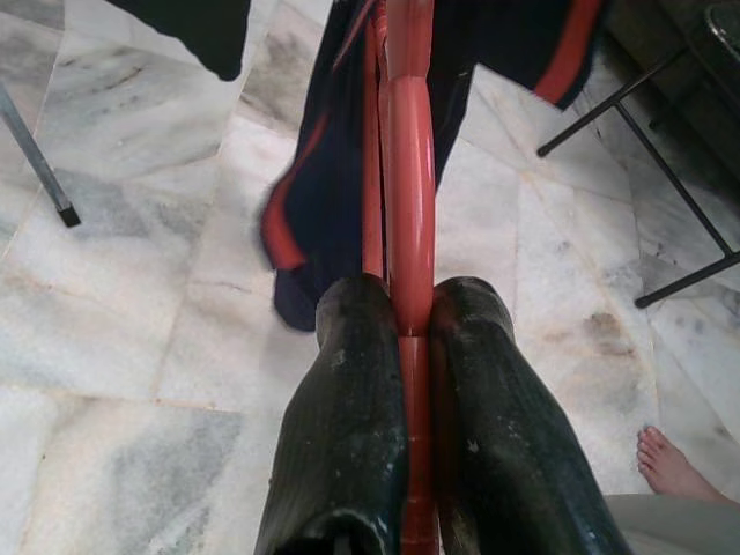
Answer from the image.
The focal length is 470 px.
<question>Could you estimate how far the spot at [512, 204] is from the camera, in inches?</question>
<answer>The camera is 41.0in from the spot at [512, 204].</answer>
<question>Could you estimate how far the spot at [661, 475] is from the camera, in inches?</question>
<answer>The camera is 34.6in from the spot at [661, 475].</answer>
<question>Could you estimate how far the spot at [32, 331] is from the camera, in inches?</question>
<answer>The camera is 27.0in from the spot at [32, 331].</answer>
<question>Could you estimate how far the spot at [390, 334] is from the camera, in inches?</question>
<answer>The camera is 2.9in from the spot at [390, 334].</answer>
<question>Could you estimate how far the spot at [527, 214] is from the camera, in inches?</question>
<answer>The camera is 41.0in from the spot at [527, 214].</answer>
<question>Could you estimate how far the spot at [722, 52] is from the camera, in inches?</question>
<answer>The camera is 29.1in from the spot at [722, 52].</answer>
